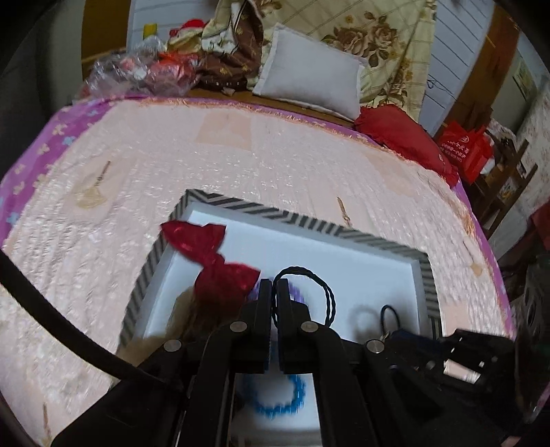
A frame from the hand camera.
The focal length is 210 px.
Check whether the distance from the camera to the surface at (178,351) is below 39 millimetres.
nope
100 millimetres — is the surface at (376,278) closer than that to the camera?
nope
how far away is the surface at (199,141) from the camera in this shot
No need to be exact. Say it as you would aloud.
three hundred thirty-two millimetres
Can you estimate how far the surface at (282,375) is from the surface at (199,141)? No need to be exact. Say it as you would aloud.
three hundred sixty-four millimetres
Need depth of the surface at (282,375) from the camera. No need to be exact. Say it as you would aloud.
one hundred sixty millimetres
How much distance separates the camera from the surface at (423,122)? No need to be exact. Say it as you would aloud.
eight hundred eighty-three millimetres
Compute the depth of the surface at (159,238) in camera coordinates. No need to be exact. Say it as you would aloud.
one hundred seventy-four millimetres
I'd like the distance from the camera to the surface at (298,264). No need to be exact. Say it as you would aloud.
two hundred thirty-two millimetres
